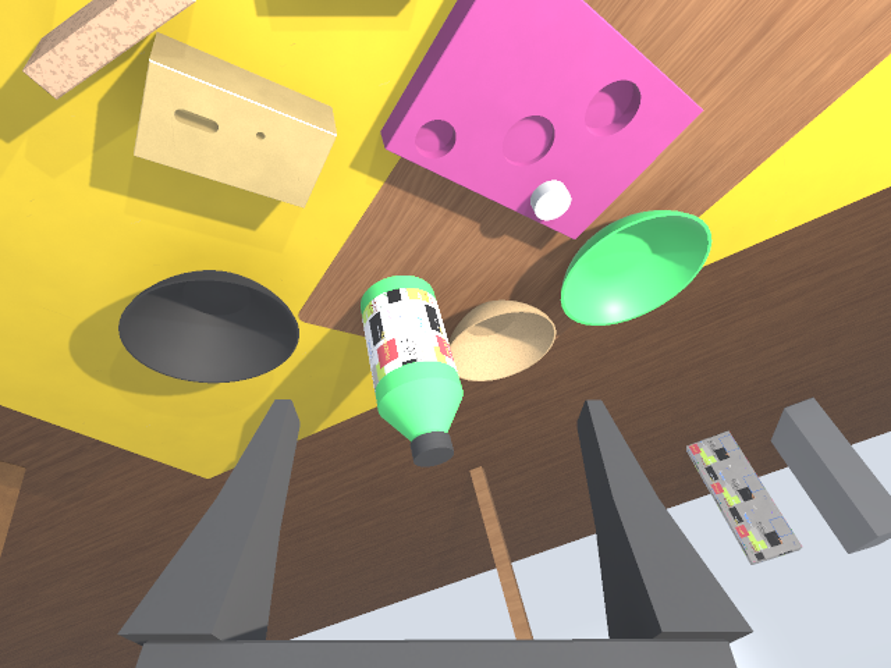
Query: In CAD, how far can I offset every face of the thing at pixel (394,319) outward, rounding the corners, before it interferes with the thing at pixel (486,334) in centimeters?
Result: 1 centimeter
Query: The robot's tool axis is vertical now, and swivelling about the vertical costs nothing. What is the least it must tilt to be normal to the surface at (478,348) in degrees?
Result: 46 deg
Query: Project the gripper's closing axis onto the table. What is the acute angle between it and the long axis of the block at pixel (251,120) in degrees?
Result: 31 deg
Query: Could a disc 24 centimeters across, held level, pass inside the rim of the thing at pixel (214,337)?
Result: No
